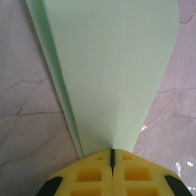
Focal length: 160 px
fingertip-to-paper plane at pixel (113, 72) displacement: Right 0.1 centimeters; up 4.6 centimeters; forward 1.6 centimeters
